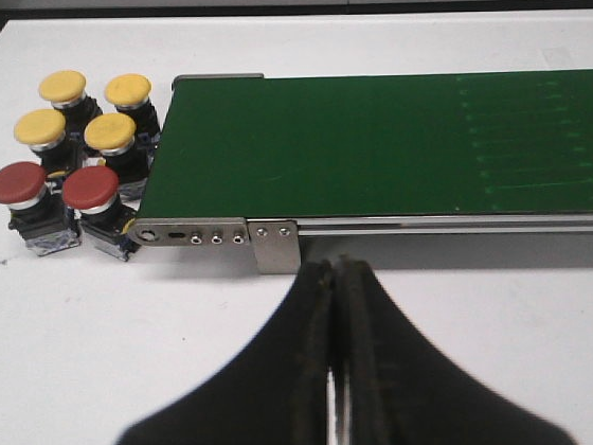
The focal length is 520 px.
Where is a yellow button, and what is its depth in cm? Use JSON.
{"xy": [41, 126], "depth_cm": 40.8}
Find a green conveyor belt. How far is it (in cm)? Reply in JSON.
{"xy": [576, 141], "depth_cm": 39.2}
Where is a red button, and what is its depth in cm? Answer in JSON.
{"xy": [18, 181], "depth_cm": 37.1}
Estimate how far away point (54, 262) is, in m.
0.415
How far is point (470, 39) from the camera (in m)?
0.591
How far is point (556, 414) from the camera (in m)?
0.335
